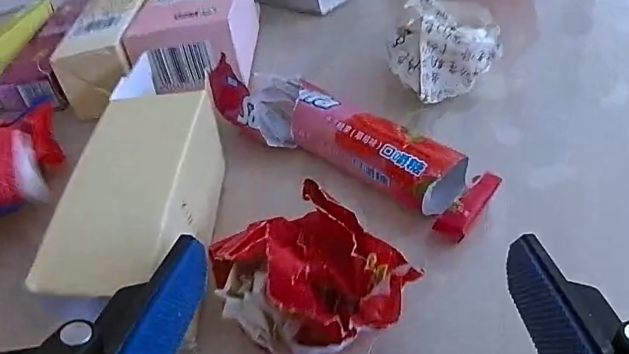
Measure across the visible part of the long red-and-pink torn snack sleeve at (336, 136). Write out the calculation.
Physical size ≈ 2.6 cm
Opposite edges: (326, 160), (350, 105)
Size in the image = √((350 - 326)² + (160 - 105)²) = 60 px
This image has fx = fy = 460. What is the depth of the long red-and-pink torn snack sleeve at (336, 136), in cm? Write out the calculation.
Distance = focal length · physical size / size in the image = 460 · 2.6 / 60 = 19.9 cm
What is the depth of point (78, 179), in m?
0.138
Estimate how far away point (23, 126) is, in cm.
19.0
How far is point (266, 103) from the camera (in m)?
0.205
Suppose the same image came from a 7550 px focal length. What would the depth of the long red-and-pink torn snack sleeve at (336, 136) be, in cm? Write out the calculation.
Distance = focal length · physical size / size in the image = 7550 · 2.6 / 60 = 327.2 cm
